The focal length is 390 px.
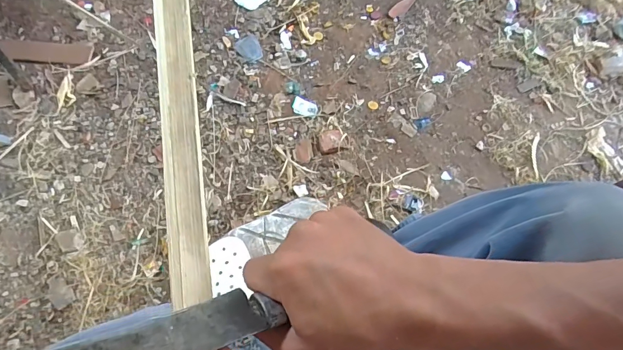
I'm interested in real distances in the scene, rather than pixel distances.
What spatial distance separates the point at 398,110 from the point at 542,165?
50.7cm

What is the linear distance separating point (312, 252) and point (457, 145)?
1.246 m

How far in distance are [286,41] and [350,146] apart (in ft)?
1.677

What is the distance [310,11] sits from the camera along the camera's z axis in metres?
1.581

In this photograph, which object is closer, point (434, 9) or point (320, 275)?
point (320, 275)

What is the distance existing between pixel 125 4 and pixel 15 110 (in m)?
0.575

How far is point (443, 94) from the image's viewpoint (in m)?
1.429

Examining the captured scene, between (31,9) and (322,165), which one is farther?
(31,9)

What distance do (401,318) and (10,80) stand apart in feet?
5.366

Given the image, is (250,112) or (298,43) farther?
(298,43)

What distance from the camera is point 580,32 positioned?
5.055 ft

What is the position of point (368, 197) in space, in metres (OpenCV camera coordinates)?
(0.182, 0.072, 1.249)

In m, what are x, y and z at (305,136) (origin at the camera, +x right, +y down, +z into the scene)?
(-0.022, -0.130, 1.328)

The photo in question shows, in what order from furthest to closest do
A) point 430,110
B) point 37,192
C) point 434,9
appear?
point 434,9 → point 430,110 → point 37,192

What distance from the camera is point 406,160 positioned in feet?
4.288

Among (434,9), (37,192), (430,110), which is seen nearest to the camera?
(37,192)

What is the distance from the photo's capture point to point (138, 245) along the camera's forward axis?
1.147 meters

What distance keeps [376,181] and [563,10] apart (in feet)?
3.712

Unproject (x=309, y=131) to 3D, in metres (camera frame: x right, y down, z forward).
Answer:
(-0.007, -0.150, 1.338)

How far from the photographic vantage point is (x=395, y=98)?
1413 mm

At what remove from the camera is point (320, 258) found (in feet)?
0.677

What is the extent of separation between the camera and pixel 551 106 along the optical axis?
140.4 cm

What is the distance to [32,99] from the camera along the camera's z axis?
133.4 centimetres
